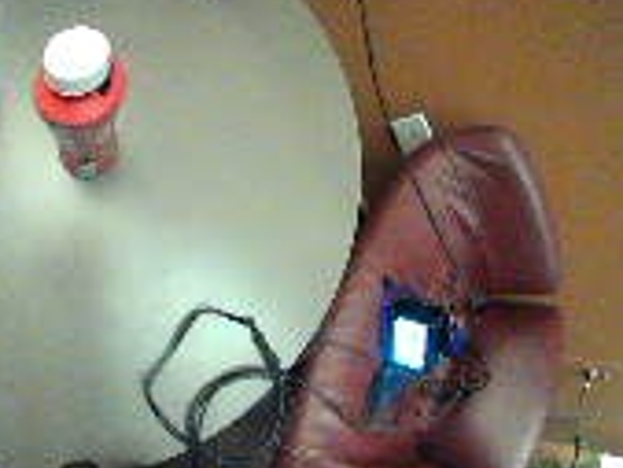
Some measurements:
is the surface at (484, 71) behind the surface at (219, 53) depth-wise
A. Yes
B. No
A
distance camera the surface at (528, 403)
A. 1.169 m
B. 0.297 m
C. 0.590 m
C
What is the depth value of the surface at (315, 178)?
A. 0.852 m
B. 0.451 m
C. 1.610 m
B
